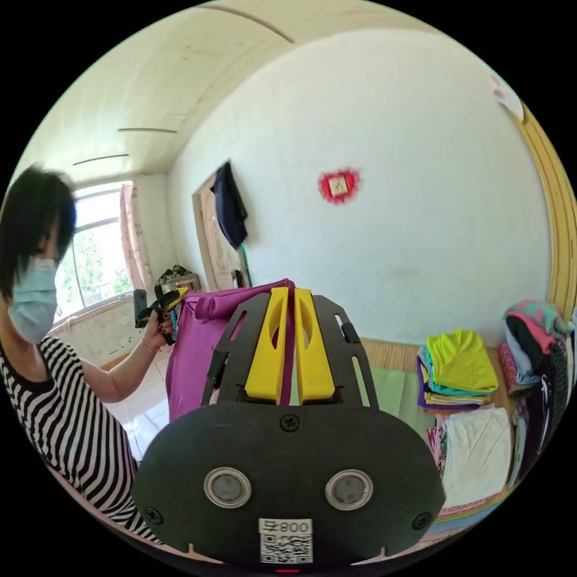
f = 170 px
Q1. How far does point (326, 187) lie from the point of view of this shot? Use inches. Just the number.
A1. 41.2

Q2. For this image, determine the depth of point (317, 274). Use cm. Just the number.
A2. 132.0

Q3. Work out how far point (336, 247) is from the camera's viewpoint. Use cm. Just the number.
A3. 115.8

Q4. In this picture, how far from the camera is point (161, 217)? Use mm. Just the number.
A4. 2631

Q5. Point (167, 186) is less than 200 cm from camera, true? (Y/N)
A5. N

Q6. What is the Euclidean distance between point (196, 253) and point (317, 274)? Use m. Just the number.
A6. 2.164

